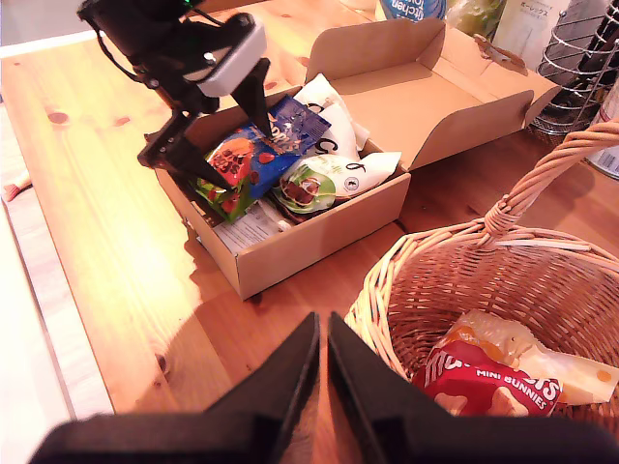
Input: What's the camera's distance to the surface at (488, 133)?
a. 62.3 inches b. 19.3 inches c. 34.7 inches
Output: b
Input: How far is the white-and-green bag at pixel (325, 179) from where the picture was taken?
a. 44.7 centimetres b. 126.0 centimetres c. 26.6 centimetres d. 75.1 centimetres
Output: a
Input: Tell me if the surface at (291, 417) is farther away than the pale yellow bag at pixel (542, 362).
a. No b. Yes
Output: a
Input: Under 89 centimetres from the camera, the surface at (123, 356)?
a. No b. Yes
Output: b
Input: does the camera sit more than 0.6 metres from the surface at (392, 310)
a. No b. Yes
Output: a
